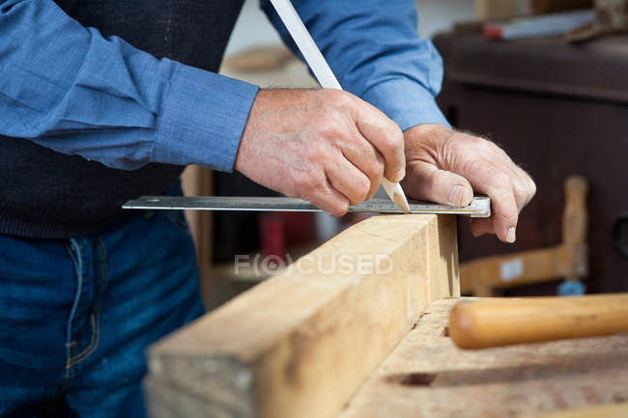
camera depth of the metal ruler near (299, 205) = 75.7 centimeters
